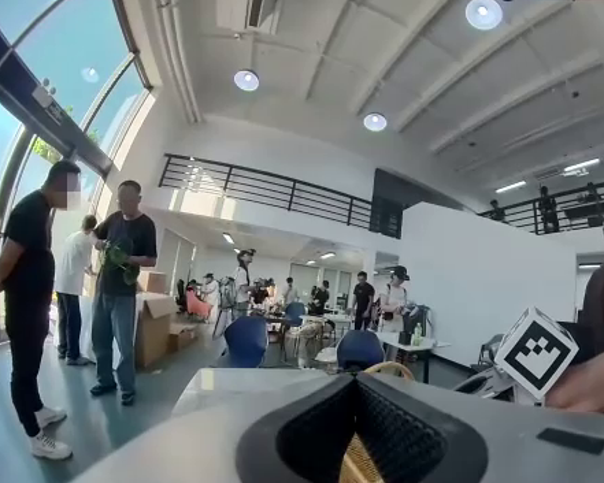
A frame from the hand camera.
The picture puts the point at (445, 144) at a depth of 5.2 metres.
The camera sees the point at (233, 392) at a depth of 0.7 metres.
In this image, the depth of the point at (444, 304) is roughly 3.3 metres.
The vector from the point at (233, 392) to the point at (496, 126) has a length of 7.5 metres.
The distance between the lens and the point at (338, 260) is 6.7 metres.
Between the point at (471, 149) and the point at (496, 126), the one that comes first in depth is the point at (496, 126).
